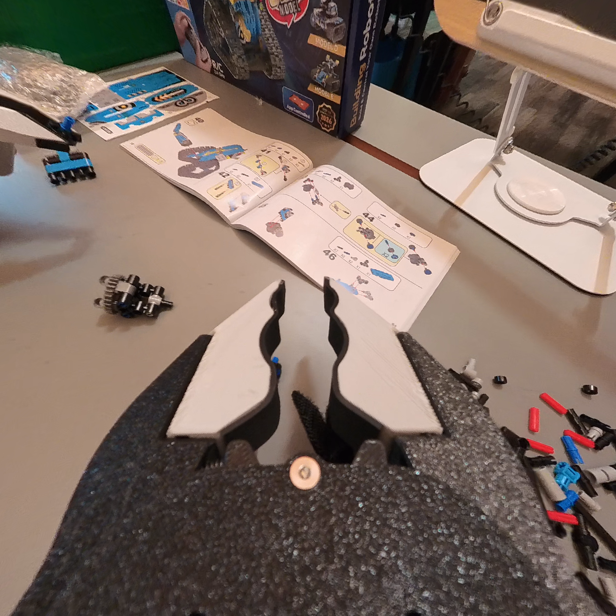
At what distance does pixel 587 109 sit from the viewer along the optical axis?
2.08 metres

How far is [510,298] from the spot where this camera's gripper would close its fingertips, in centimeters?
19.5

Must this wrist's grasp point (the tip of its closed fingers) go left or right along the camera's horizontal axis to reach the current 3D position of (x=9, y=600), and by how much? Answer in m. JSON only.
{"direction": "left", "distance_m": 0.137}

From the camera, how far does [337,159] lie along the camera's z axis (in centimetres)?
31.6

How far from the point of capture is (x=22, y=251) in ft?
0.71

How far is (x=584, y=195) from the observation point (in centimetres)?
30.7

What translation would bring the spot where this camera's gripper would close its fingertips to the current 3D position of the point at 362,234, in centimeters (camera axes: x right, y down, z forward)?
(5.3, -5.5, 9.6)

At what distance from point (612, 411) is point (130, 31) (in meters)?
0.70

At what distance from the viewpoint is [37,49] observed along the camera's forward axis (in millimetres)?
321

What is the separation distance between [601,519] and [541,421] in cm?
5.4

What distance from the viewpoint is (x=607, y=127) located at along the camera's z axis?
76.91 inches

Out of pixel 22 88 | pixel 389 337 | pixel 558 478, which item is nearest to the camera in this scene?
pixel 389 337

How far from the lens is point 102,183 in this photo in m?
0.26

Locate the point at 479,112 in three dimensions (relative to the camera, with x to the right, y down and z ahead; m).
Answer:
(1.283, -1.466, 1.934)

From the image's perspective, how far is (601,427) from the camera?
0.569 ft

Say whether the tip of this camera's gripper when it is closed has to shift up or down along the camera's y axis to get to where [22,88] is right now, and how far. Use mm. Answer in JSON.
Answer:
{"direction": "up", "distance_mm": 213}

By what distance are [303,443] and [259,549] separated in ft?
0.41

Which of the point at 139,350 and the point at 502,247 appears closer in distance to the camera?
the point at 139,350

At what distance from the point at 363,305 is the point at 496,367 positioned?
0.501 feet

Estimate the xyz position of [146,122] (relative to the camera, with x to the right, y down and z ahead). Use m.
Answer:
(-0.203, -0.232, 0.324)

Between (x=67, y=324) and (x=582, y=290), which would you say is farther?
(x=582, y=290)

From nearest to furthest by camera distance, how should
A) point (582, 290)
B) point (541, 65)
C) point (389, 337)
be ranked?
point (389, 337)
point (541, 65)
point (582, 290)

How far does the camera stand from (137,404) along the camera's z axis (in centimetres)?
6.9

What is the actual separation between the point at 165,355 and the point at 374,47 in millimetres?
375

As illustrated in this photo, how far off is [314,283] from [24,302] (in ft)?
0.72

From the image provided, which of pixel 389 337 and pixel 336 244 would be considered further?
pixel 336 244

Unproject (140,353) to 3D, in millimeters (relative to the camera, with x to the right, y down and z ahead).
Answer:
(-117, 32, 181)
